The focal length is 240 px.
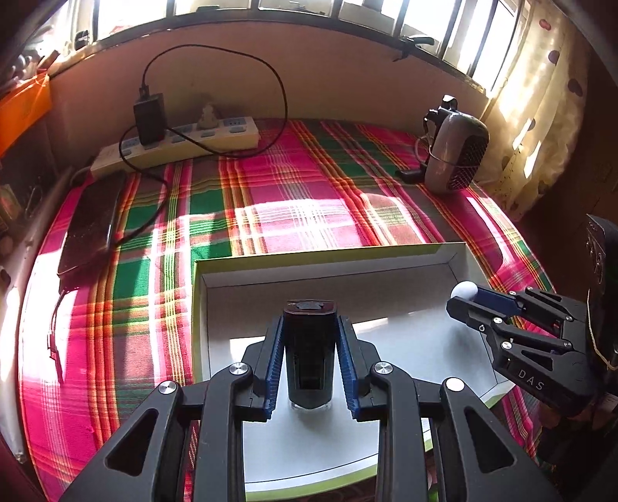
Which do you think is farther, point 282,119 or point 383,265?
point 282,119

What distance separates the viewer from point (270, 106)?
1.202ft

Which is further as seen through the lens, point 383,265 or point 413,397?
point 383,265

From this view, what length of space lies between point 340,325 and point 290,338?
2.4cm

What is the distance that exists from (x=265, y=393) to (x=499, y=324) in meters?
0.15

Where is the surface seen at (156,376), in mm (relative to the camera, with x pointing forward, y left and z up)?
(125, 105, -78)

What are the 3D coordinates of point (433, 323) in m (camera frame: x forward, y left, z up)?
(0.184, -0.110, -0.054)

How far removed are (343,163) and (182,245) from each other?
239mm

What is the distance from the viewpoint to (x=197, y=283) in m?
0.14

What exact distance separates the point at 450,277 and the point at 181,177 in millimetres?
329

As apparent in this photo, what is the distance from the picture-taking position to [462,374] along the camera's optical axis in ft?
0.52

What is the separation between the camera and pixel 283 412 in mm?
128

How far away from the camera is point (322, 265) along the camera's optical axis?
178 mm

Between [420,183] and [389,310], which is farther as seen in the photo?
[420,183]

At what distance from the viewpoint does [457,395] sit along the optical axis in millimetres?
56

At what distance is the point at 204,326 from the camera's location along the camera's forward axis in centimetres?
14.3

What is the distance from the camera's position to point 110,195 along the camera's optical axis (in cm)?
19.8

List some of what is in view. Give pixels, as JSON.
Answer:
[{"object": "dark phone", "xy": [91, 224]}]
